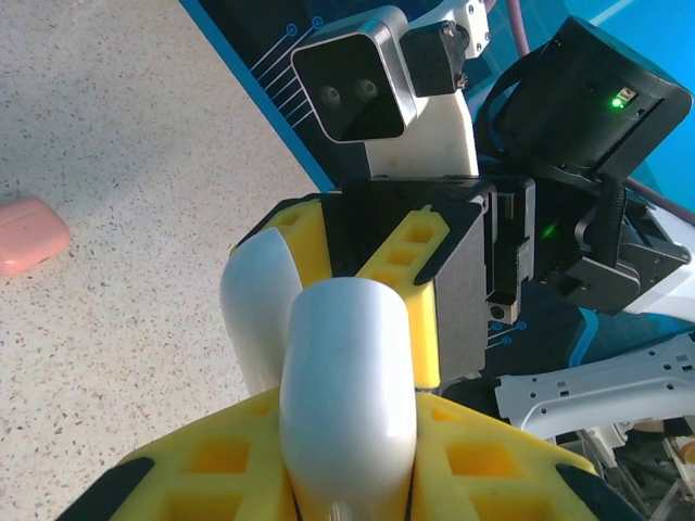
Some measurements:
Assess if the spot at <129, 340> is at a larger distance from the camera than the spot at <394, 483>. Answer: yes
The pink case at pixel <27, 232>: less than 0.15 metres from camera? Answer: no
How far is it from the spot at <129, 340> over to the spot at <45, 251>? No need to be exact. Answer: 0.09 metres
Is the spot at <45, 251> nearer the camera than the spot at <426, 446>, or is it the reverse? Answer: the spot at <426, 446>
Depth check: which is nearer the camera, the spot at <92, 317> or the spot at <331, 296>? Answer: the spot at <331, 296>
